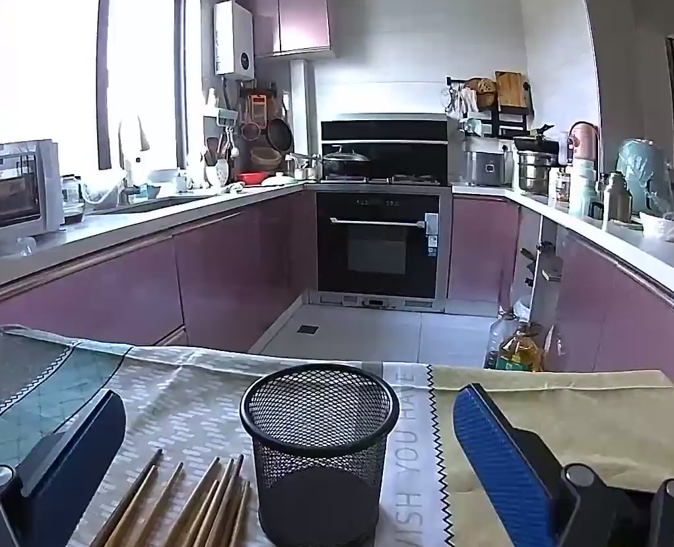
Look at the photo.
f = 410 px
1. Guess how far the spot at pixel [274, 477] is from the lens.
7.8 inches
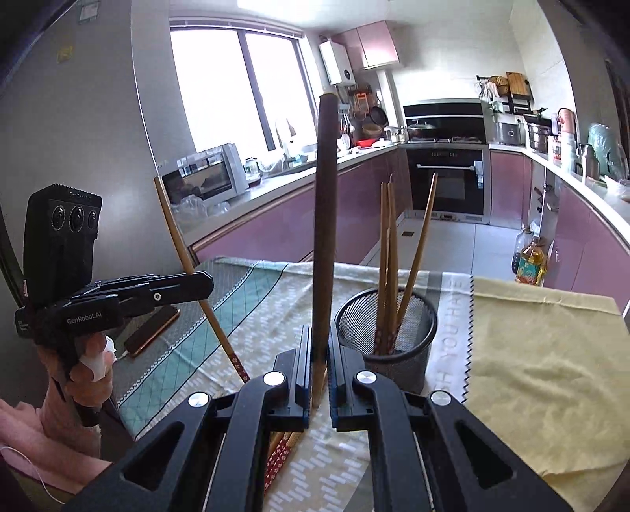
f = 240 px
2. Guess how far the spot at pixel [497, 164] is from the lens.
59.2 inches
